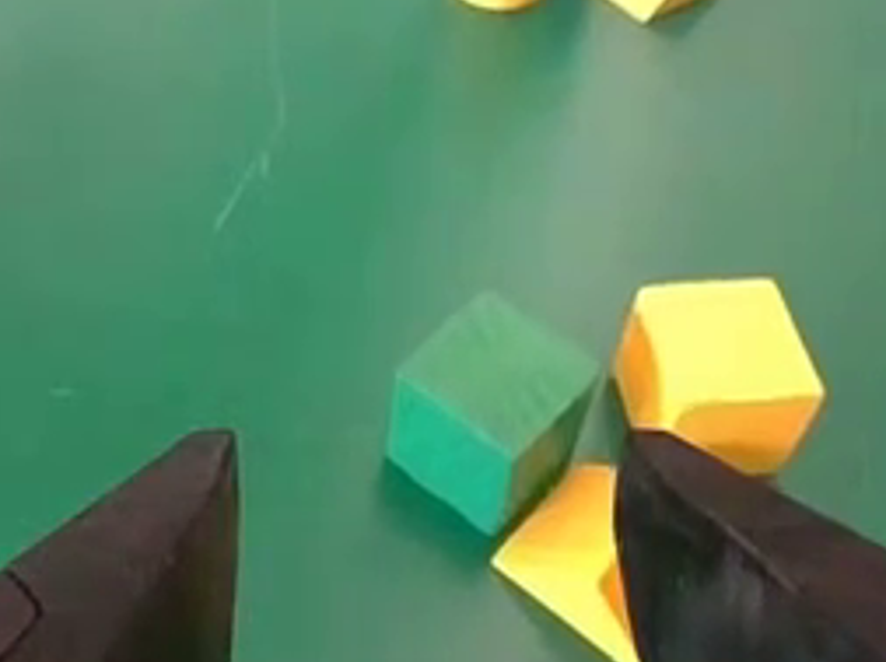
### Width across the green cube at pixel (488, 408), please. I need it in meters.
0.039 m.

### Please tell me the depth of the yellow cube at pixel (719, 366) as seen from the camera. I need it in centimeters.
22.3 cm.

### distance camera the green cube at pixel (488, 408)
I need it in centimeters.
21.6 cm.

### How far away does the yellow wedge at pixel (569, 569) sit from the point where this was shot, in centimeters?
21.8 cm.

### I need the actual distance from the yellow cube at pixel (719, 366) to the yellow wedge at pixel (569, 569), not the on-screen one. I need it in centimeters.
5.0 cm.

